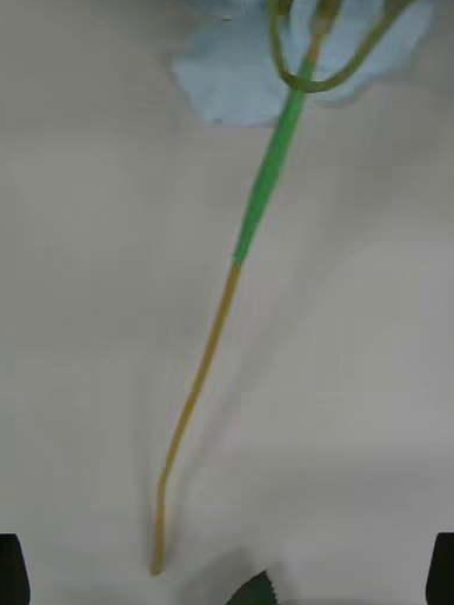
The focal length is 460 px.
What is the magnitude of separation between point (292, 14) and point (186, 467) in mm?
158

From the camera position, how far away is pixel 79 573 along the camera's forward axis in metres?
0.204

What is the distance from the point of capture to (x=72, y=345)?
16.7 cm

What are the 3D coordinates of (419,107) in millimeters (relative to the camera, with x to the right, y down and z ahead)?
(56, -56, 136)

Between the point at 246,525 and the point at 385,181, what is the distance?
143 millimetres

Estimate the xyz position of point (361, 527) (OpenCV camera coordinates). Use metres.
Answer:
(0.055, 0.092, 0.186)

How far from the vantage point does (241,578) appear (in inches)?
7.84

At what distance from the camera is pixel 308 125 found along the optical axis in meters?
0.139

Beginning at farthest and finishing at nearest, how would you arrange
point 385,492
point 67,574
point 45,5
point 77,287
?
point 67,574, point 385,492, point 77,287, point 45,5

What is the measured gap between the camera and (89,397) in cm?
17.3

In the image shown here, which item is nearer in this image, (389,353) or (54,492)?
(389,353)

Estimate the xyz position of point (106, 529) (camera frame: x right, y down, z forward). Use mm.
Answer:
(-52, 98, 194)

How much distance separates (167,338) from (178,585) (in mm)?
121

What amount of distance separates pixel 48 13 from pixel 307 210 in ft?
0.311

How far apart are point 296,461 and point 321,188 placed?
102 mm

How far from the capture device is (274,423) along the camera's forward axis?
17.3 centimetres

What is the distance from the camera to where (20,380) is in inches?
6.80

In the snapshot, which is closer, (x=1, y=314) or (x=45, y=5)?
(x=45, y=5)

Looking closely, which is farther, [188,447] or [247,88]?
[188,447]

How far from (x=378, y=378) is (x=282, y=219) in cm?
6.6

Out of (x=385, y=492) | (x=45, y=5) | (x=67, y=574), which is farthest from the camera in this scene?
(x=67, y=574)

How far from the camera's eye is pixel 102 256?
0.510 ft

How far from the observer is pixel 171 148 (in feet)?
0.471
